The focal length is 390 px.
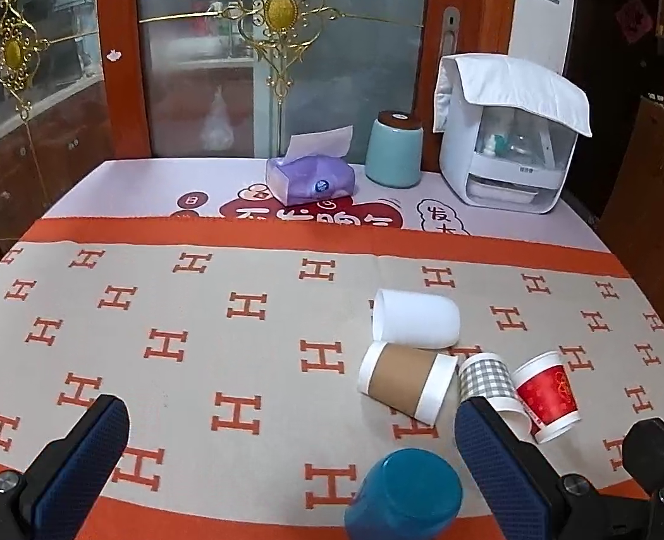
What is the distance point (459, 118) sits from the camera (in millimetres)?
671

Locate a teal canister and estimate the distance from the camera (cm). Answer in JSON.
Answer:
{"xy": [394, 149], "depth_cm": 70.2}

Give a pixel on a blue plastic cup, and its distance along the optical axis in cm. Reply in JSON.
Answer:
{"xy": [403, 503], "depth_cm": 19.9}

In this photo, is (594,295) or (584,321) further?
(594,295)

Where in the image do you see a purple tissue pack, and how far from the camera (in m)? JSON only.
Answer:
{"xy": [312, 177], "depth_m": 0.647}

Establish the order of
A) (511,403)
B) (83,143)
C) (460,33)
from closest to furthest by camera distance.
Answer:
(511,403) < (460,33) < (83,143)

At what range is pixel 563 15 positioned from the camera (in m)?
0.616

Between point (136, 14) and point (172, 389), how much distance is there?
2.417 ft

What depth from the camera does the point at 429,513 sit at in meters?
0.195

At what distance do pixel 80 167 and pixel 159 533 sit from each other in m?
0.991

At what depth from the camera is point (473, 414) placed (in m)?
0.102

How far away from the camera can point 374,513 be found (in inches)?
8.33

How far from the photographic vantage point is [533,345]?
449 millimetres

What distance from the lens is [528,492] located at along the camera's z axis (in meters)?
0.068

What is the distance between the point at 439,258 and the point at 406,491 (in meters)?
0.416

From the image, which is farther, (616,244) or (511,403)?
(616,244)

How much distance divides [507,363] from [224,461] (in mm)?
332

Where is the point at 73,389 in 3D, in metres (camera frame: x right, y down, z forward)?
(-0.266, 0.123, 0.326)

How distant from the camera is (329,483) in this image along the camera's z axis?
0.297m

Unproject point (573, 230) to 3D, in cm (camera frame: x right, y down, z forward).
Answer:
(52.3, -9.1, 72.1)
